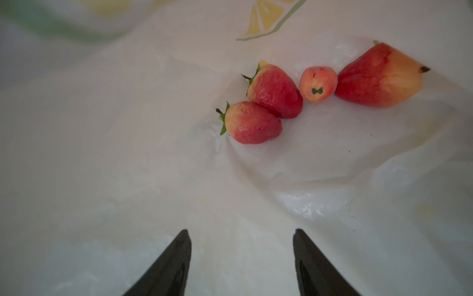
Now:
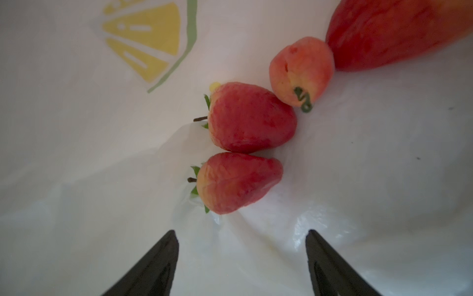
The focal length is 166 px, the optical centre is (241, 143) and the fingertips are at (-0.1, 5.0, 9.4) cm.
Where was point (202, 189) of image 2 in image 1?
[232, 115]
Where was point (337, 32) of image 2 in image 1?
[344, 75]
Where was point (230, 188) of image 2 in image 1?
[252, 122]
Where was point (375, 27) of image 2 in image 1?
[359, 82]
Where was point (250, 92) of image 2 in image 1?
[286, 78]
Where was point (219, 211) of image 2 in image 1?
[236, 133]
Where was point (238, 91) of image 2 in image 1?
[280, 73]
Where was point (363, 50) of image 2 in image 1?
[350, 89]
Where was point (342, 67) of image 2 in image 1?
[338, 94]
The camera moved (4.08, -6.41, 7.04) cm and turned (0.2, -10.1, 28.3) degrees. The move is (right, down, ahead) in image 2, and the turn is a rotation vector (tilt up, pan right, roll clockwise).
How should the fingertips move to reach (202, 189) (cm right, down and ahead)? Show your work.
In image 1: (232, 115)
Lens distortion: small
Without the rotation = (232, 115) rotated by (-0.2, 10.1, -28.3) degrees = (248, 116)
Disparity in y = 116 − 189 = -73 px
Pixels from centre = 116 − 143 = -27 px
Depth = (focal length × move down − pixels from centre × move ahead) ÷ disparity = (166 × (-6.41) − (-27) × 7.04) ÷ (-73) = (-1064.06 − (-190.08)) ÷ (-73) = -873.98 ÷ (-73) = 12.0 cm
Right of the camera ≈ -2.9 cm
Down from the camera ≈ 3.1 cm
Offset = (right, down, depth) − fingertips = (-2.9, 3.1, 12.0) − (-0.1, 5.0, 9.4) = (-2.8, -1.9, 2.6) cm
Between the fingers? no
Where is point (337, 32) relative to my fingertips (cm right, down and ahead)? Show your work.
In image 1: (344, 75)
Lens distortion: small, but non-square pixels can throw off triangulation
Depth by eye ≈ 9.4 cm
Right of the camera ≈ 5.4 cm
Down from the camera ≈ -5.9 cm
Offset = (right, down, depth) − fingertips = (5.4, -5.9, 9.4) − (-0.1, 5.0, 9.4) = (5.5, -10.9, 0.0) cm
Between the fingers? no
